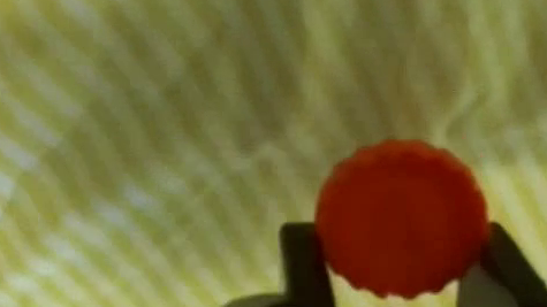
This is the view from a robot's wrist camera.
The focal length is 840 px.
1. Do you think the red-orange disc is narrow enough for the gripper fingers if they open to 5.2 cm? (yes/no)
yes
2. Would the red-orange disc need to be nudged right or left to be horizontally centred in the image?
left
